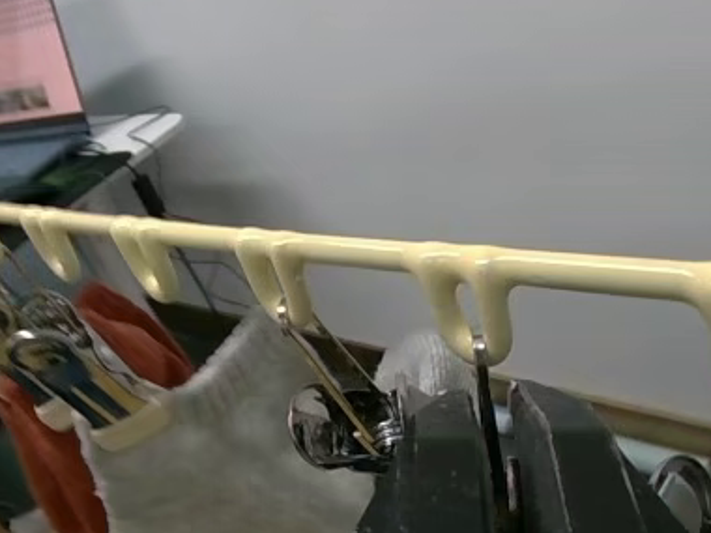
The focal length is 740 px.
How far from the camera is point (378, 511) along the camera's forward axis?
70 mm

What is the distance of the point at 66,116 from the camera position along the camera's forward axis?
1.224 meters

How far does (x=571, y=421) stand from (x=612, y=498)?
0.013 metres

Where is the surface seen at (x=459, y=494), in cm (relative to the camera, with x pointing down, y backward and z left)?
(2.2, -6.9, -1.0)

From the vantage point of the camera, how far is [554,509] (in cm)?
6.9

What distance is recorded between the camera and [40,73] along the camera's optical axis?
122.2cm

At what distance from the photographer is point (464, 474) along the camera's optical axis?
7.1 cm

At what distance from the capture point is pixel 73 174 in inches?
42.83

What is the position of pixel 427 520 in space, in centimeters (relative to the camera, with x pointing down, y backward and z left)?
(2.4, -6.6, -0.7)

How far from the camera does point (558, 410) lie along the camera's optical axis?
8.3cm

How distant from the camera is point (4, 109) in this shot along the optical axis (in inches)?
51.31

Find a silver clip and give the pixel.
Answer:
[481, 354]
